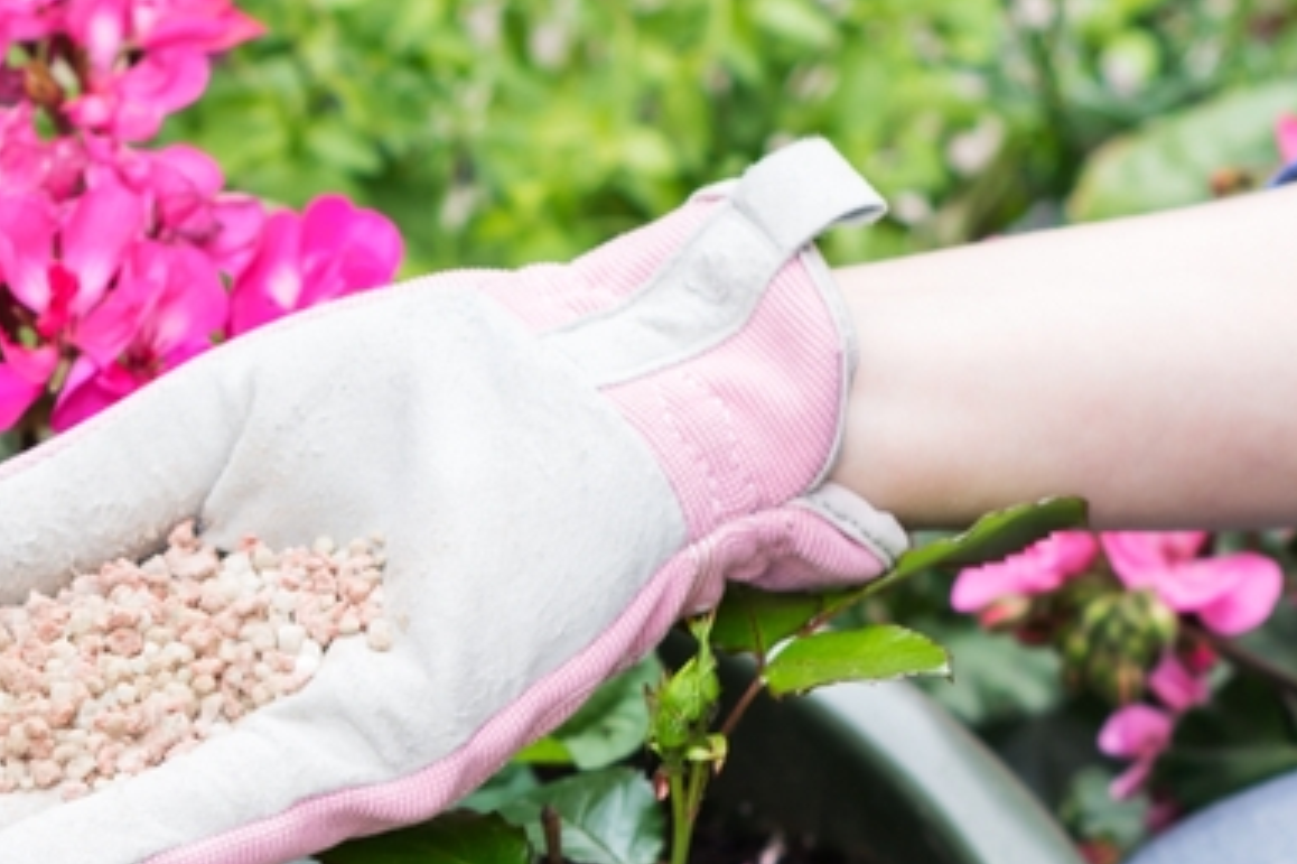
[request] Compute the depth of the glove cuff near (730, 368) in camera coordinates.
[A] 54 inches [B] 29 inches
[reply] [B] 29 inches
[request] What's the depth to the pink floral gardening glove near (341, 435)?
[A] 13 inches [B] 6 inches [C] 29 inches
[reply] [C] 29 inches
